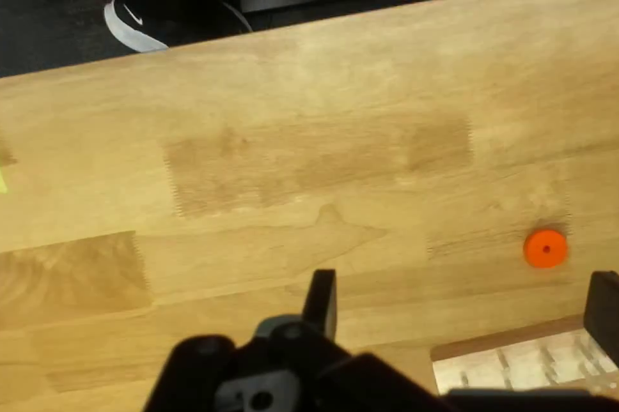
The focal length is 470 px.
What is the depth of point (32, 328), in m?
0.473
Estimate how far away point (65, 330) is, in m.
0.473
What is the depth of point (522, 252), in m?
0.441
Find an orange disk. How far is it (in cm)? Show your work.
Location: (538, 254)
Endpoints: (522, 247), (568, 247)
Size in the image = 568 - 522 = 46 px
Actual size ≈ 4.1 cm
Depth = focal length * actual size / size in the image = 470 * 4.1 / 46 = 41.9 cm
